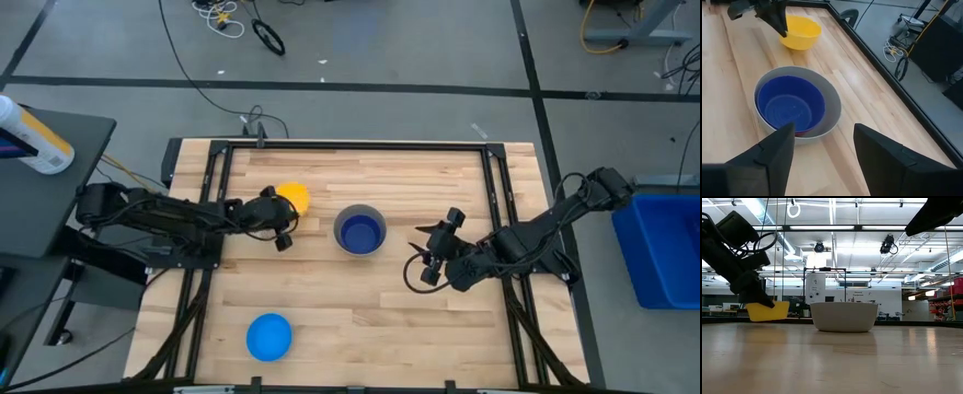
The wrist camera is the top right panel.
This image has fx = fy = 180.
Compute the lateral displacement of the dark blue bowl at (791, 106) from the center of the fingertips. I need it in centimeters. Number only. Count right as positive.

-5.1

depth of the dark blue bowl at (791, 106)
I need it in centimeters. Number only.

35.5

